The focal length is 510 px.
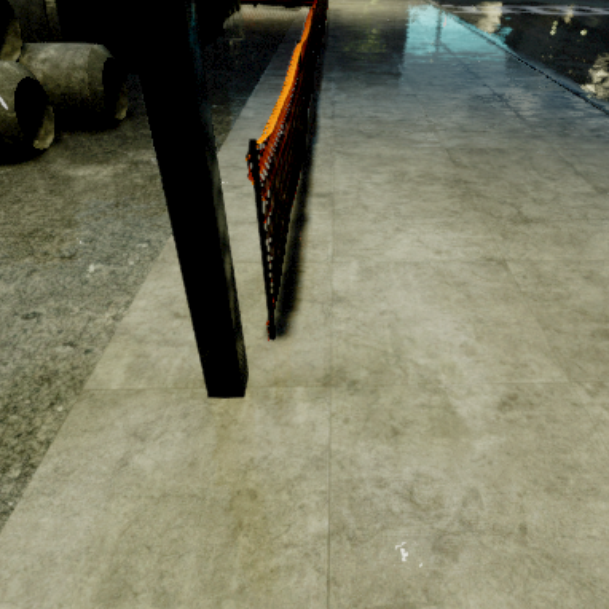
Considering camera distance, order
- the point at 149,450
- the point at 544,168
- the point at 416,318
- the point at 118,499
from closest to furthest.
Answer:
1. the point at 118,499
2. the point at 149,450
3. the point at 416,318
4. the point at 544,168

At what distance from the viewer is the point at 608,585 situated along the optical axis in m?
1.72

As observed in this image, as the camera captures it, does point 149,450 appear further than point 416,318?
No

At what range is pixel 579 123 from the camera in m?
6.24

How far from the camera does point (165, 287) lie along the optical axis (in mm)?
3464

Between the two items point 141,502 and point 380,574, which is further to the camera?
point 141,502

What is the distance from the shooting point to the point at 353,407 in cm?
250

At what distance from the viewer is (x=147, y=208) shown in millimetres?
4861

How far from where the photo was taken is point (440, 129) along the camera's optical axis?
6.14 m

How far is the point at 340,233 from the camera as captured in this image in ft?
13.1

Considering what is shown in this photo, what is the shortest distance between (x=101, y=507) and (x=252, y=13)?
19595 mm

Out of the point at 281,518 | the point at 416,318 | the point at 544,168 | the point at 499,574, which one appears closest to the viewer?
the point at 499,574

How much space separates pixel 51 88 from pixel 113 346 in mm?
4912

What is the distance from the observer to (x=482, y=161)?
520 cm

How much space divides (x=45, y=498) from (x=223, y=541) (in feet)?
2.56

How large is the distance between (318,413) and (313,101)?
6.03 metres

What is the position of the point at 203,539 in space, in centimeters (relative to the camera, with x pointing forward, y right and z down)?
(200, -37, 89)

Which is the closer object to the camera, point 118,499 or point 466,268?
point 118,499

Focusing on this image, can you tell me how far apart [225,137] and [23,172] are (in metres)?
2.24

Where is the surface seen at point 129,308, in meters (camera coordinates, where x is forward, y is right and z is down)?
(3.29, -1.06, 0.02)

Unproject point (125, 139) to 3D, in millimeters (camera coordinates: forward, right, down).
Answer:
(6558, -2178, -2053)

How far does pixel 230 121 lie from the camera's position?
23.3 ft

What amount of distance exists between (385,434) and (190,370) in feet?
3.59
